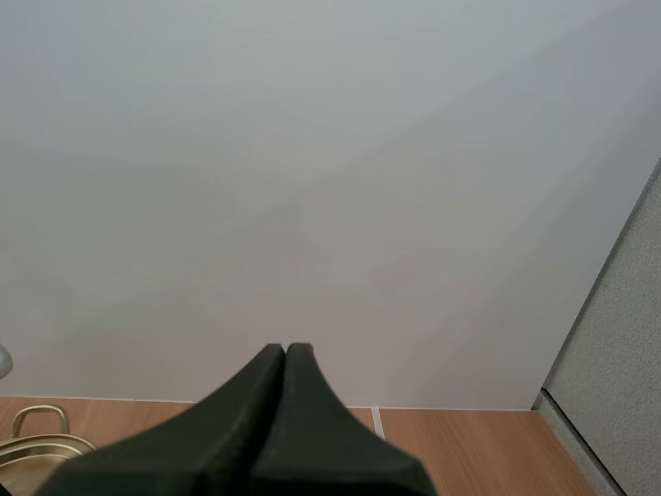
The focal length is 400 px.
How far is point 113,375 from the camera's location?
21.44 inches

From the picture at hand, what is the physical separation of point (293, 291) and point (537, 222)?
30.3 centimetres

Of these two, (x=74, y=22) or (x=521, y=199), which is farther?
(x=521, y=199)

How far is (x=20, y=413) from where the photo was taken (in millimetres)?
428

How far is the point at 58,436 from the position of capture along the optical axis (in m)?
0.418

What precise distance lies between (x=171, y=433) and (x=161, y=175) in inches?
15.74

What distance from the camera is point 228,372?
0.555 meters

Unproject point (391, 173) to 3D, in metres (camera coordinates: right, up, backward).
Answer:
(0.063, 0.085, -0.429)

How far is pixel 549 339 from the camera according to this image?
0.566 metres

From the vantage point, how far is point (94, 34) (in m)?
0.349

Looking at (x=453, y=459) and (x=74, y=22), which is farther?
(x=453, y=459)

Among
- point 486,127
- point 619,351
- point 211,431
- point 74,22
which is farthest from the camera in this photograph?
point 619,351

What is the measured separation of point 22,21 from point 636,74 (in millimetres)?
571

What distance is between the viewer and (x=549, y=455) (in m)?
0.559

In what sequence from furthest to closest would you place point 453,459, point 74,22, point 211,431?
point 453,459
point 74,22
point 211,431

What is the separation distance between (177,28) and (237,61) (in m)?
0.056

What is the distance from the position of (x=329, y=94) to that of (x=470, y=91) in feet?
0.455

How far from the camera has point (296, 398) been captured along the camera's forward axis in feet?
0.260

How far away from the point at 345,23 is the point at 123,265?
35.4 cm

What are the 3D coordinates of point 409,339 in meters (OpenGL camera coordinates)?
(0.104, -0.119, -0.547)

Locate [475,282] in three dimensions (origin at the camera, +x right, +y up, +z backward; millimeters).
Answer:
(181, -39, -508)

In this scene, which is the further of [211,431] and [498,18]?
[498,18]

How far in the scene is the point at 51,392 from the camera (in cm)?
55.2
